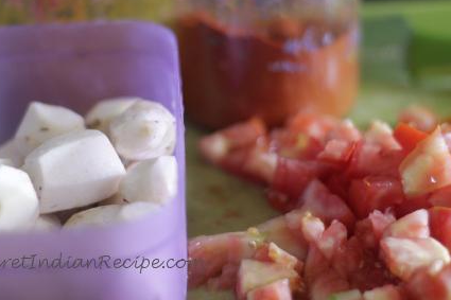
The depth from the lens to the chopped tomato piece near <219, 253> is 475 millimetres.
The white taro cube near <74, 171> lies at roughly 446 millimetres from the camera.
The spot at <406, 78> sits 590 millimetres from the camera.
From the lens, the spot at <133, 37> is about 505 millimetres away.
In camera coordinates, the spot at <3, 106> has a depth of 519 millimetres.
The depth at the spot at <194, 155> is 546 millimetres.
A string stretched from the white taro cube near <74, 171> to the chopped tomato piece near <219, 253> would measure 58 millimetres.
